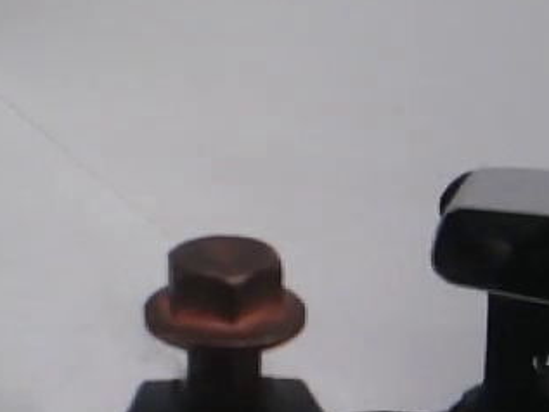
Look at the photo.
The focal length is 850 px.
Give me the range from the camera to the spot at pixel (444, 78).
About 24.7 inches.
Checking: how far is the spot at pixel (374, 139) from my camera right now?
About 25.7 inches.
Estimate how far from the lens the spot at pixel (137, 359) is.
About 23.6 inches.
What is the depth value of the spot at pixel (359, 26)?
About 24.9 inches.
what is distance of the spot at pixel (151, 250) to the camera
About 28.6 inches.
